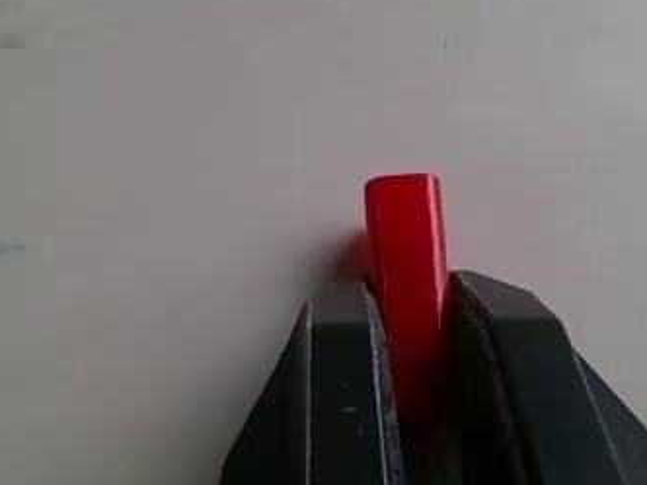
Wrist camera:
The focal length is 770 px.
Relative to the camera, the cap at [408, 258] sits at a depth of 0.097 meters.
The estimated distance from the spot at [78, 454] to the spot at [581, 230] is 0.075 meters.
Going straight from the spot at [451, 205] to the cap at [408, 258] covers 0.018 meters.
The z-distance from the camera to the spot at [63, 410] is 0.098 meters.
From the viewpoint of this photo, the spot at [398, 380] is 0.093 meters away.
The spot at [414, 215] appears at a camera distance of 0.099 meters.
